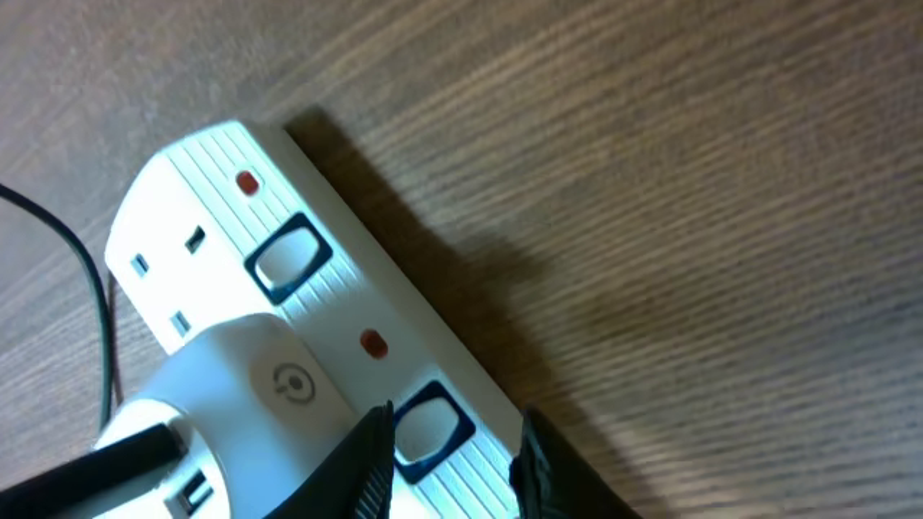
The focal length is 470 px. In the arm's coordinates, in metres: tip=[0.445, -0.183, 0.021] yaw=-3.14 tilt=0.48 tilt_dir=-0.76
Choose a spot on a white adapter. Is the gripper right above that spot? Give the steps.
White adapter: pixel (241, 242)
Going straight down, the gripper lands at: (471, 411)
Offset right in the picture ≈ -0.058 m
Offset up in the picture ≈ 0.035 m
Picture right, in the arm's axes = (cos(yaw), sin(yaw)) = (cos(-3.14), sin(-3.14)) = (-1.000, -0.002)
Picture up, in the arm's axes = (-sin(yaw), cos(yaw)) = (0.002, -1.000)
Move = offset right × picture right + offset up × picture up = -0.058 × (-1.000, -0.002) + 0.035 × (0.002, -1.000) = (0.058, -0.035) m
New position = tip + move = (0.445, -0.183) + (0.058, -0.035) = (0.503, -0.218) m
Distance to move = √(0.058² + (-0.035)²) = 0.068 m
Lined up (within 0.02 m)? 0.068 ≥ 0.02, so no
